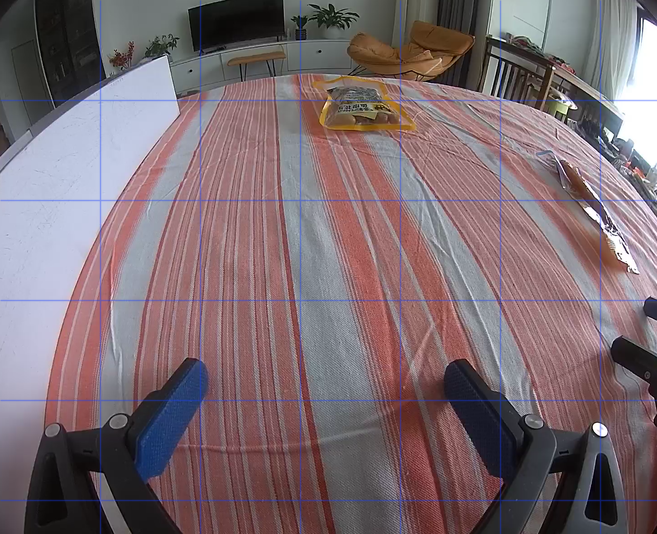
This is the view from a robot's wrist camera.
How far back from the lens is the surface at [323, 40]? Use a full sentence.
From where the picture was taken, the surface at [323, 40] is about 184.2 cm away.

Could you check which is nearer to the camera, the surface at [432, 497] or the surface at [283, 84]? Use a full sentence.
For the surface at [432, 497] versus the surface at [283, 84], closer to the camera is the surface at [432, 497].

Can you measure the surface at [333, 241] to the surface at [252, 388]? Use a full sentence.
A string stretched from the surface at [333, 241] to the surface at [252, 388] would measure 8.6 cm.

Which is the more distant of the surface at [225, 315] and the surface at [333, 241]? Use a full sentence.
For the surface at [225, 315] versus the surface at [333, 241], the deeper object is the surface at [333, 241].

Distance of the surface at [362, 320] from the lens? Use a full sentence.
Looking through the camera, the surface at [362, 320] is about 12.1 cm away.

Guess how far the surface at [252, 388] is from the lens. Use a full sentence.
In this image, the depth of the surface at [252, 388] is roughly 10.1 cm.

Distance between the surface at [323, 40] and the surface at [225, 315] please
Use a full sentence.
The surface at [323, 40] and the surface at [225, 315] are 264.6 cm apart.

